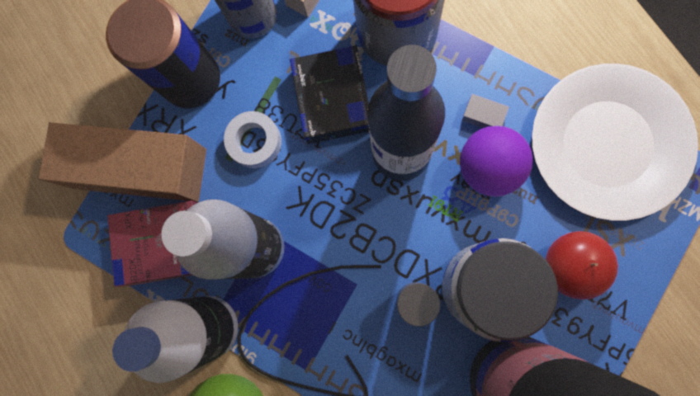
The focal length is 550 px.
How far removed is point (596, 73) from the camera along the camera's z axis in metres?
0.543

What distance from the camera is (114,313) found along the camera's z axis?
1.839 ft

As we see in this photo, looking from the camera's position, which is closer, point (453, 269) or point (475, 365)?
point (453, 269)

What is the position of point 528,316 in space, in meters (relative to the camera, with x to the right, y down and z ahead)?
(0.140, 0.093, 0.431)

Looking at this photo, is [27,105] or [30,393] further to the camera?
[27,105]

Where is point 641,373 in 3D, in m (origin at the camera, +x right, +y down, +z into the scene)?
(0.276, 0.166, 0.520)

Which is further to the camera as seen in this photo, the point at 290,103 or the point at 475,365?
the point at 290,103

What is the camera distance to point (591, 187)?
0.538m

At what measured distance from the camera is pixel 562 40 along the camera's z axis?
56.9cm

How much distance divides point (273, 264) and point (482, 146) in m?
0.225

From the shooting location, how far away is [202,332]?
1.461ft

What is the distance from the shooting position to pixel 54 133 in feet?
1.725

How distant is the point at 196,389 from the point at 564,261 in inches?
13.66

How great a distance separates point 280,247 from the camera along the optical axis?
535mm

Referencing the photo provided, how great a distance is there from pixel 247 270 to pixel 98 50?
12.93 inches

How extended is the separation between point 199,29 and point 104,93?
12.4cm

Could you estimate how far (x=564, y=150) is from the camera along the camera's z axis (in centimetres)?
54.7
